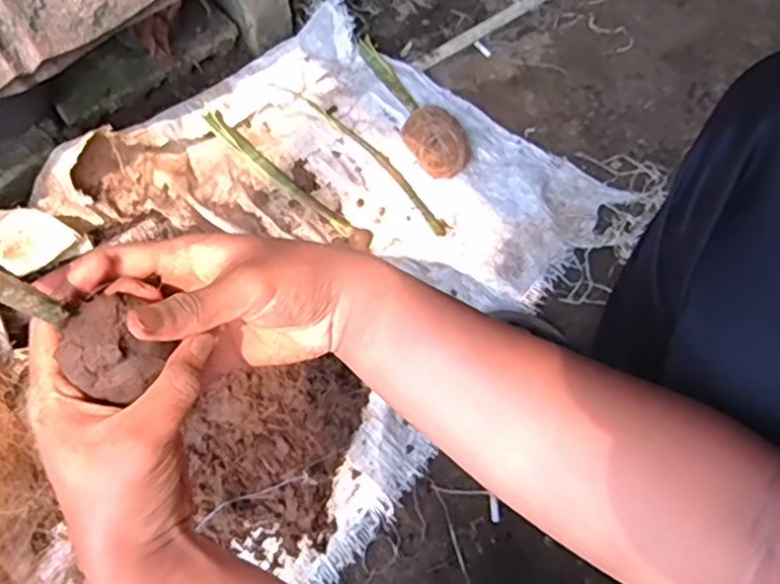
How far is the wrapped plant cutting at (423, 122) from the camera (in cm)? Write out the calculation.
Endpoints: (363, 37), (459, 173)
True size ~ 23.1 cm
Apparent size = sqrt((459 - 363)**2 + (173 - 37)**2) = 166 px
Focal length ~ 660 px
Depth = focal length * true size / apparent size = 660 * 23.1 / 166 = 91.8 cm
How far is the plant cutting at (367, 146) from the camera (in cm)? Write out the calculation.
Endpoints: (300, 91), (448, 234)
True size ~ 28.2 cm
Apparent size = sqrt((448 - 300)**2 + (234 - 91)**2) = 206 px
Depth = focal length * true size / apparent size = 660 * 28.2 / 206 = 90.3 cm
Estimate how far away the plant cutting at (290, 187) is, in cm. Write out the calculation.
Endpoints: (203, 115), (370, 248)
True size ~ 28.6 cm
Apparent size = sqrt((370 - 203)**2 + (248 - 115)**2) = 213 px
Depth = focal length * true size / apparent size = 660 * 28.6 / 213 = 88.6 cm
